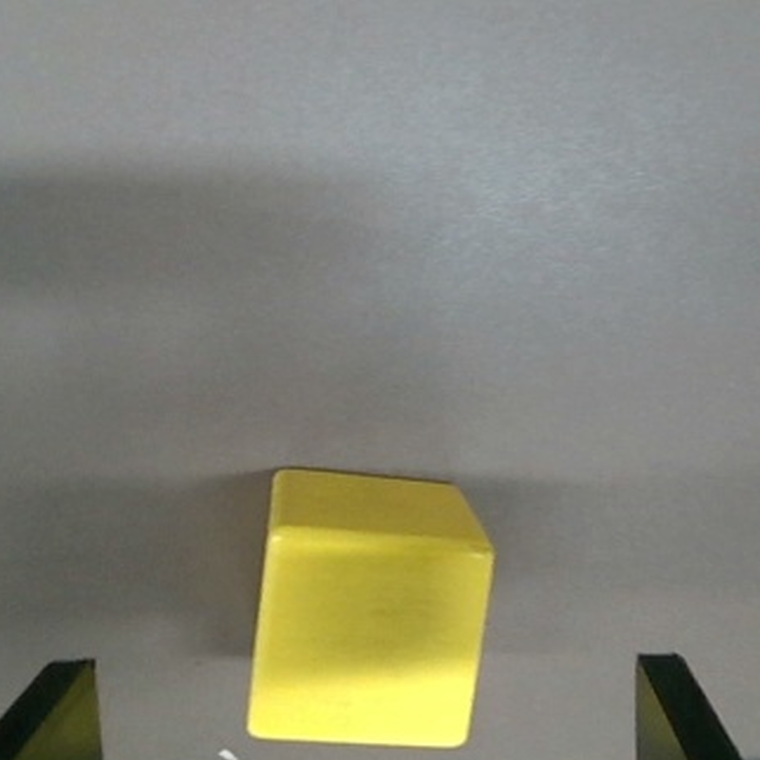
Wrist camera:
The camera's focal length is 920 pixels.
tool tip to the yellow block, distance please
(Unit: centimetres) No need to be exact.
4 centimetres.
